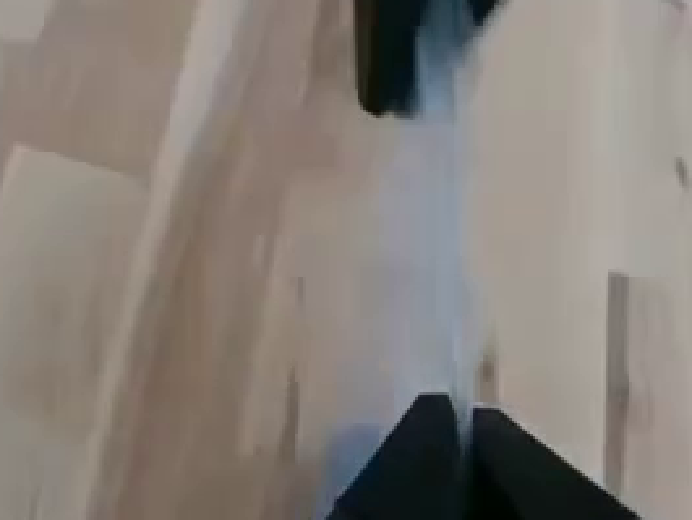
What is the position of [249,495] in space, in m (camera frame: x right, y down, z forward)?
(-0.029, 0.072, 0.257)

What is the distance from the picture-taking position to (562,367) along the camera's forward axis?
0.312 m

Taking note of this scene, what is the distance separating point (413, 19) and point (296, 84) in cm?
18.6

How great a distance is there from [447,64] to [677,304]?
24.3 cm

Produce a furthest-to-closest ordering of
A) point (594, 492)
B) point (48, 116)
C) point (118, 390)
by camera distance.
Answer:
point (48, 116) → point (118, 390) → point (594, 492)

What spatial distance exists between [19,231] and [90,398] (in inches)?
2.20

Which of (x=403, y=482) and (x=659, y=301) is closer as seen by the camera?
(x=403, y=482)

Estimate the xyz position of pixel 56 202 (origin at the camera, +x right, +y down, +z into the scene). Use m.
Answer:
(-0.090, -0.018, 0.270)

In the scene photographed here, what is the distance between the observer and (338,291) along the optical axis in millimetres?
292

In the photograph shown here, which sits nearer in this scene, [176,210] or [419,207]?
[176,210]

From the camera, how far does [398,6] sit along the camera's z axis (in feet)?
0.432

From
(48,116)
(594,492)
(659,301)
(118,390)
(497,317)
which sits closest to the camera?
(594,492)

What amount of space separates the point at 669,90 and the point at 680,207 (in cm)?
6.0

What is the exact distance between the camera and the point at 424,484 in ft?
0.259

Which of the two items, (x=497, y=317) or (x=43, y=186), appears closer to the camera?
(x=43, y=186)

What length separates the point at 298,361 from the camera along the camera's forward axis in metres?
0.278

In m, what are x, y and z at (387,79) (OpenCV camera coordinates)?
(0.007, -0.029, 0.138)

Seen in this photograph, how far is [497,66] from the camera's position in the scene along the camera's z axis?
13.89 inches

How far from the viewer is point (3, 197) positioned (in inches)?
10.42

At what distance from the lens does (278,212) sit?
294 millimetres

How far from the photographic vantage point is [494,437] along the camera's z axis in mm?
93

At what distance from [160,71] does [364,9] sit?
17.7cm
